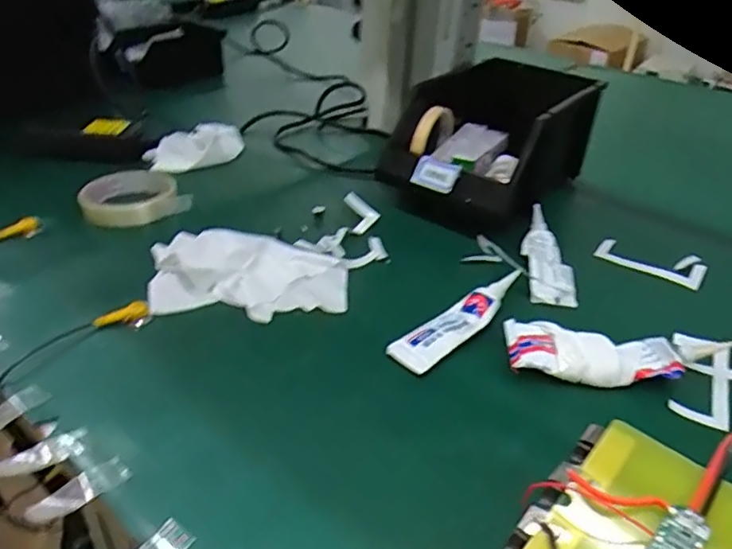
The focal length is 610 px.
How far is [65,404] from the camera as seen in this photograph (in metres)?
0.425

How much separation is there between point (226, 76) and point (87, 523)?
79.4 centimetres

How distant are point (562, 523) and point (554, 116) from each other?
45.6cm

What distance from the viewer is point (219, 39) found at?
1.099 meters

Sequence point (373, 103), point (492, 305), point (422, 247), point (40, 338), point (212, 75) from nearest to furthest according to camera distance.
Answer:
point (40, 338)
point (492, 305)
point (422, 247)
point (373, 103)
point (212, 75)

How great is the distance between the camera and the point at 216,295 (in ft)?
1.732

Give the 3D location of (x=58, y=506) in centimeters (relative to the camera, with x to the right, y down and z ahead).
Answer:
(-17.2, 12.9, 33.8)

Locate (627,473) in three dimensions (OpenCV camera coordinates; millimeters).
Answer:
(128, 97, 297)

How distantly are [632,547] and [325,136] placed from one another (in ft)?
2.321

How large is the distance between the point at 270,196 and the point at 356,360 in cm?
25.4

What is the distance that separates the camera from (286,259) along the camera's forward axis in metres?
0.566

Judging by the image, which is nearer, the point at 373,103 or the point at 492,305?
the point at 492,305

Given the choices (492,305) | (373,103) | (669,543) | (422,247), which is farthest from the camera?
(373,103)

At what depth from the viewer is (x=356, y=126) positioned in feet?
2.908

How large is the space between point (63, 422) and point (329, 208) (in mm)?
352

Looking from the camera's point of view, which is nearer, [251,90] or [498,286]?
[498,286]

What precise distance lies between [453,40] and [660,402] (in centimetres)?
48.2

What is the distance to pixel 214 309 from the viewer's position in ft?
1.680

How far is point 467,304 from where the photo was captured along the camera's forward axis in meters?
0.516

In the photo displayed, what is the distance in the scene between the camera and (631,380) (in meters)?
0.451

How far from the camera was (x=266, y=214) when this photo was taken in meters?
0.614

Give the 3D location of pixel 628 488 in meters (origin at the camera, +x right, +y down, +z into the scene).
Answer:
(0.125, 0.103, 0.290)

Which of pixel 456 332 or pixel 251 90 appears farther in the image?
pixel 251 90
